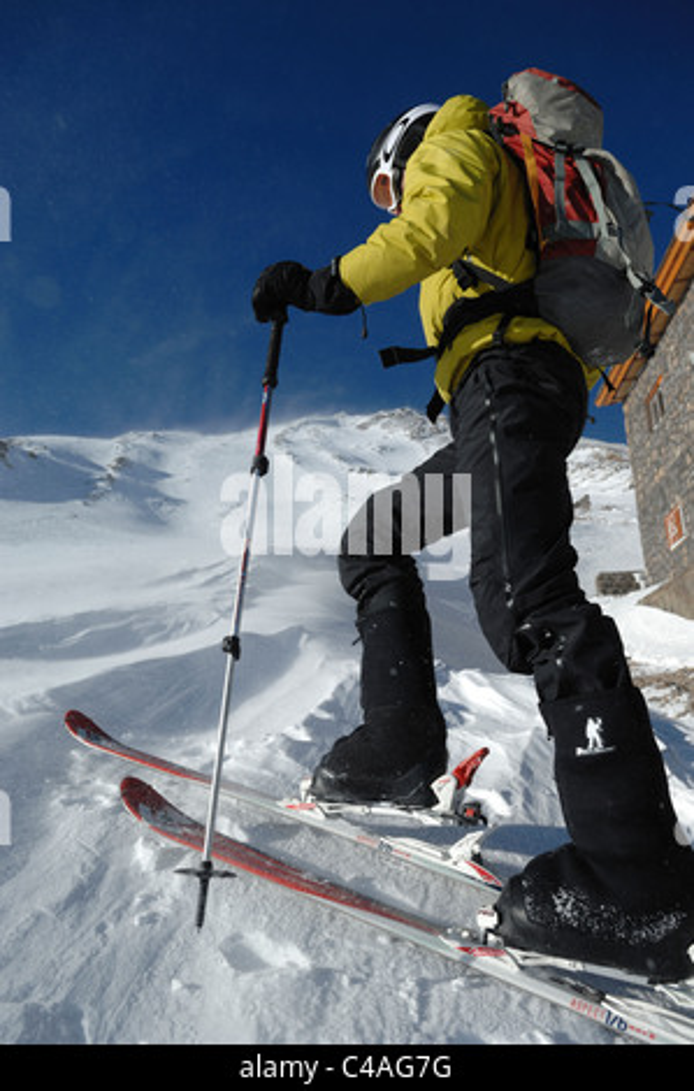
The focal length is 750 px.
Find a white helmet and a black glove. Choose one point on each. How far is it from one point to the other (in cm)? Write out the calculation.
White helmet: pixel (395, 154), depth ≈ 170.1 cm
Black glove: pixel (300, 291), depth ≈ 145.9 cm
Offset across the image ≈ 44.4 cm
Depth offset = 170.1 - 145.9 = 24.2 cm
Distance = √(offset across the image² + depth offset²) = √(44.4² + 24.2²) = 50.6 cm
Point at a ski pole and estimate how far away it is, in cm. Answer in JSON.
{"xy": [237, 613], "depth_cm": 162.2}
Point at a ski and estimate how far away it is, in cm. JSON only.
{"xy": [316, 813], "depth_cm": 163.4}
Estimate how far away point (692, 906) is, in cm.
111.6
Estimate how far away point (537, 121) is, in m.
1.444
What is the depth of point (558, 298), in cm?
141.1
